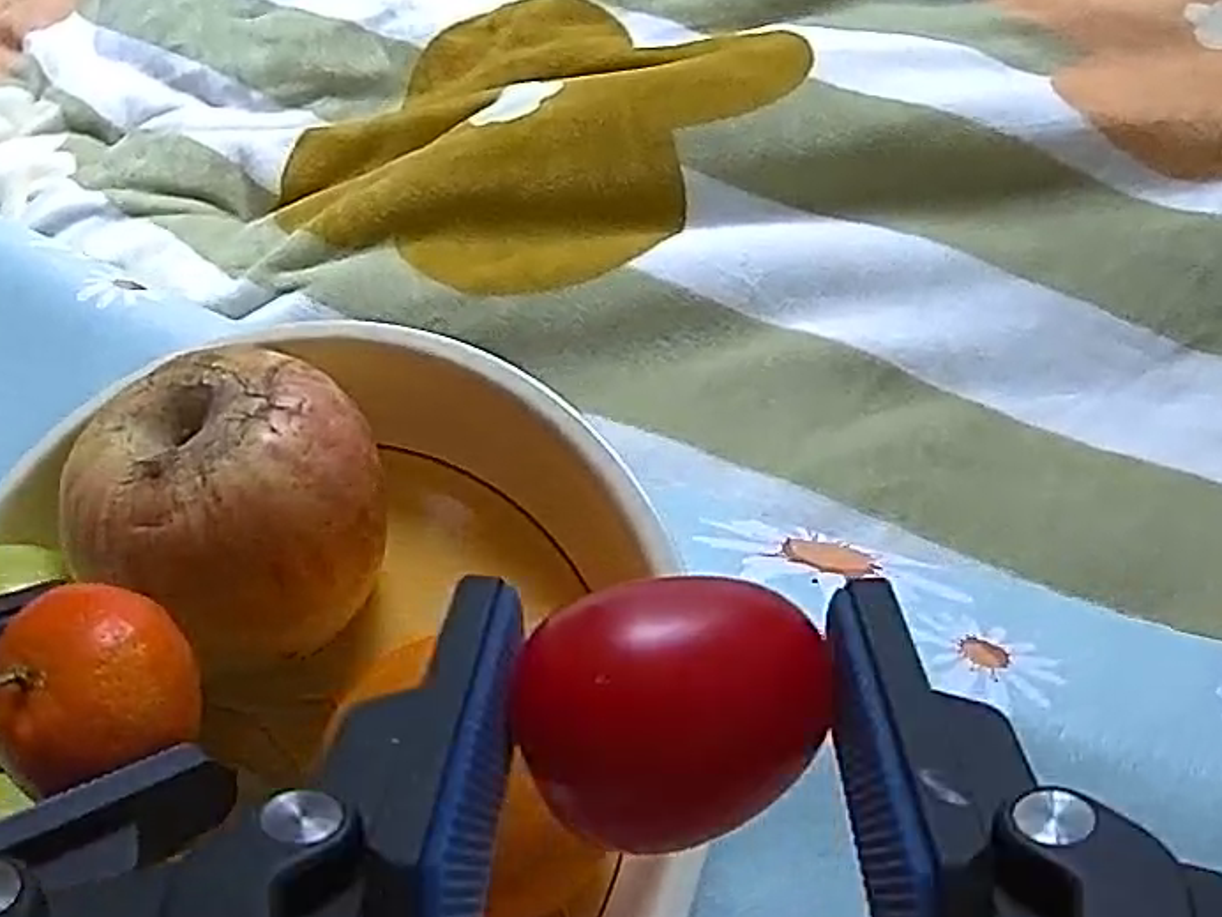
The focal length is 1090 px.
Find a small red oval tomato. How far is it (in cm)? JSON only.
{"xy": [666, 700], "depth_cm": 10.5}
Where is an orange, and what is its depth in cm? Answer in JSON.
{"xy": [89, 668], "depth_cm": 14.0}
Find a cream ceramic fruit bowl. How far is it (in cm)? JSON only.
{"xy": [431, 398], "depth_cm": 24.8}
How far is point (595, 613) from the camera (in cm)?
11.3
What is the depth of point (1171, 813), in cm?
19.2
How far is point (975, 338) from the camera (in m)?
0.477
